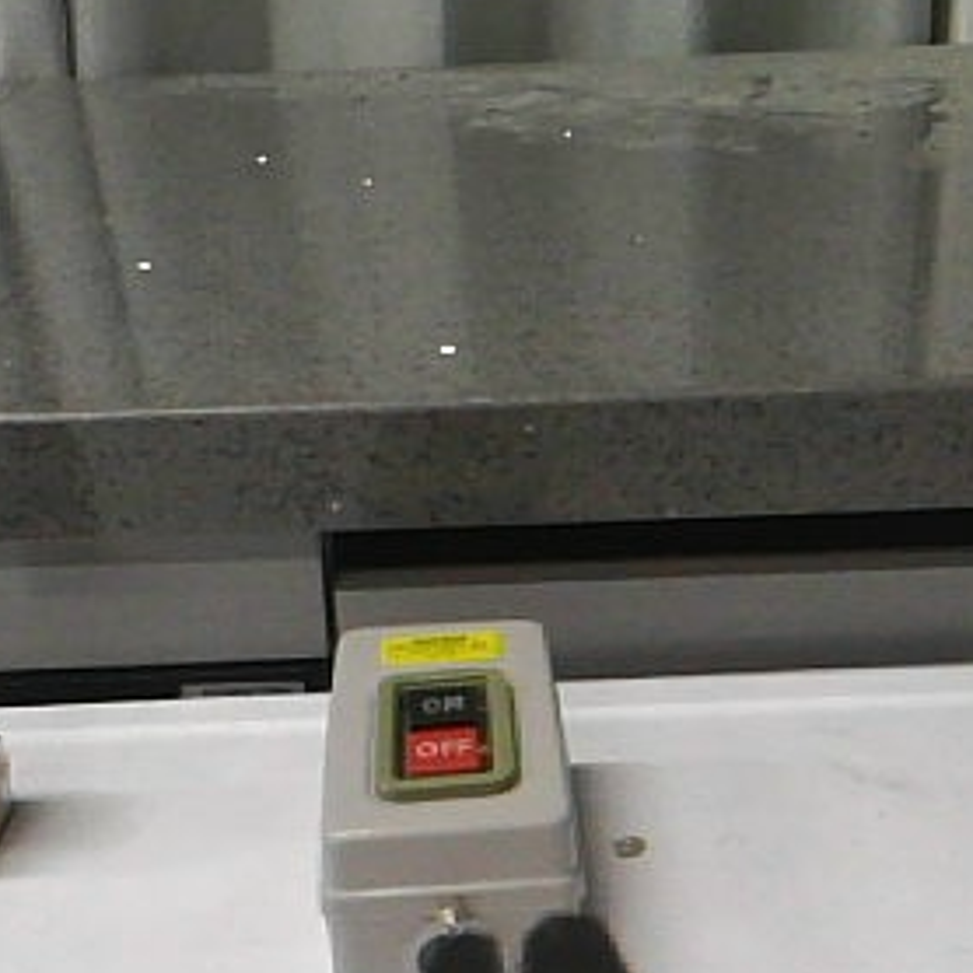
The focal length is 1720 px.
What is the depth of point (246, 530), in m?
0.51
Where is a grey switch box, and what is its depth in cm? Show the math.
Pixel: (446, 855)
Opposite edges: (320, 822), (575, 802)
Size in the image = sqrt((575 - 320)^2 + (822 - 802)^2) = 256 px
Physical size: about 5.7 cm
Distance = focal length * physical size / size in the image = 1720 * 5.7 / 256 = 38.3 cm
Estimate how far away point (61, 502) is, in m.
0.50
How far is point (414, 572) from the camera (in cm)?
53.5
